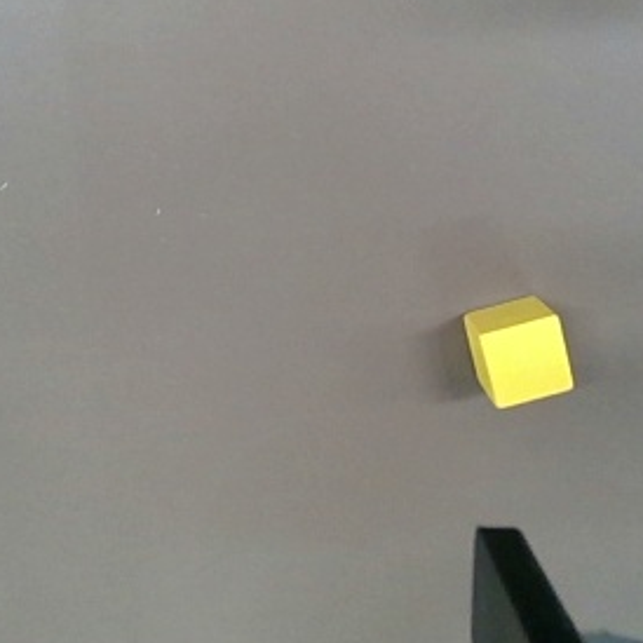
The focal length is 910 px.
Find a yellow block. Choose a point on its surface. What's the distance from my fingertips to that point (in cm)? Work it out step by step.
Where the fingertips would meet: pixel (216, 550), depth ≈ 16.4 cm
Yellow block: pixel (517, 353), depth ≈ 54.1 cm
Ahead = object depth - fingertip depth = 54.1 - 16.4 = 37.7 cm
Right of the fingertips ≈ 15.5 cm
Down from the fingertips ≈ 2.0 cm
Total distance = √(ahead² + right² + down²) = √(37.7² + 15.5² + 2.0²) = 40.8 cm
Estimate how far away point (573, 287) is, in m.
0.59
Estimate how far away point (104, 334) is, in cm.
59.4
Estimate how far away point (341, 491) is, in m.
0.61
